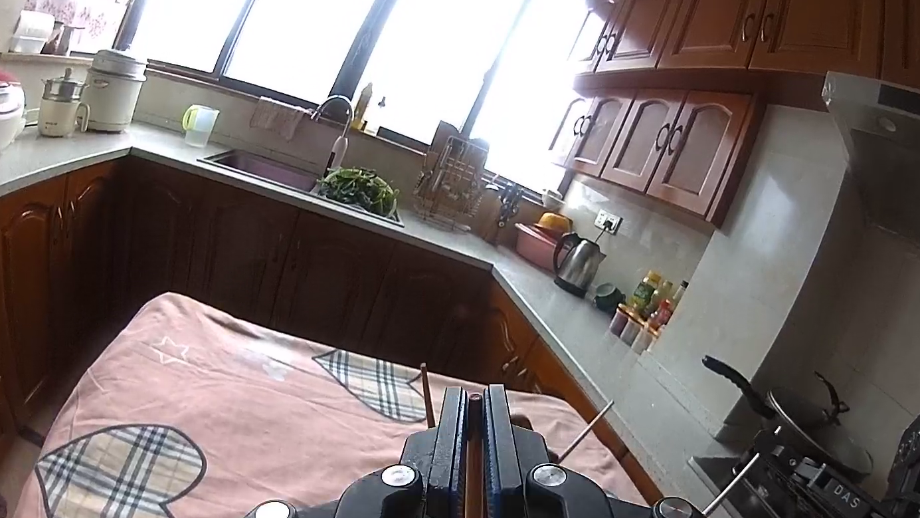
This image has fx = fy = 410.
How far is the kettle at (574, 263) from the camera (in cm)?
171.9
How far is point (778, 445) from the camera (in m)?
0.216
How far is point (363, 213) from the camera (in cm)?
142.4
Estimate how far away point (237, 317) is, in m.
1.360
